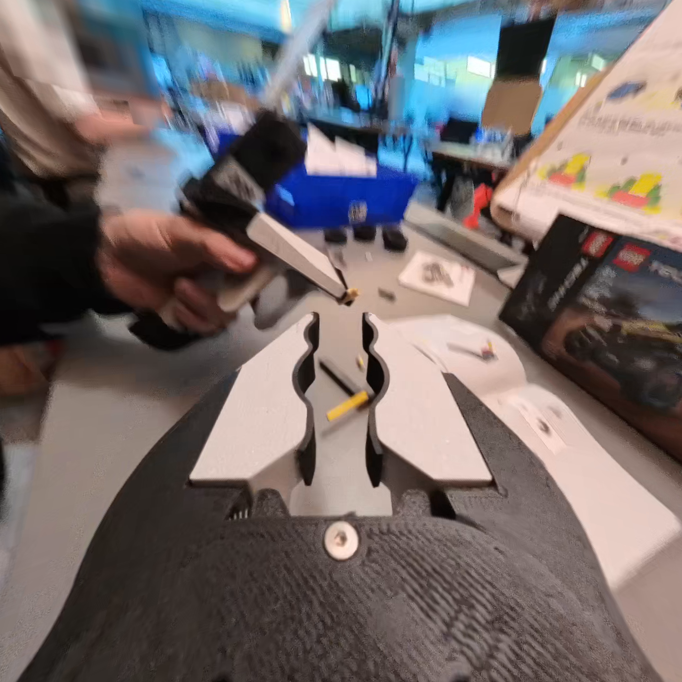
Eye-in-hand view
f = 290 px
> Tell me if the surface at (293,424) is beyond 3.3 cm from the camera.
Yes
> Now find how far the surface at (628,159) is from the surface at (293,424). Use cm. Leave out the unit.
51.3
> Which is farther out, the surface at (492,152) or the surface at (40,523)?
surface at (492,152)
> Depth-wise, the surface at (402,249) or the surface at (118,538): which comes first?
surface at (118,538)
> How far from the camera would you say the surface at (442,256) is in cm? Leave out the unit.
54.1
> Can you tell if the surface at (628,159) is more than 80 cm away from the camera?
No
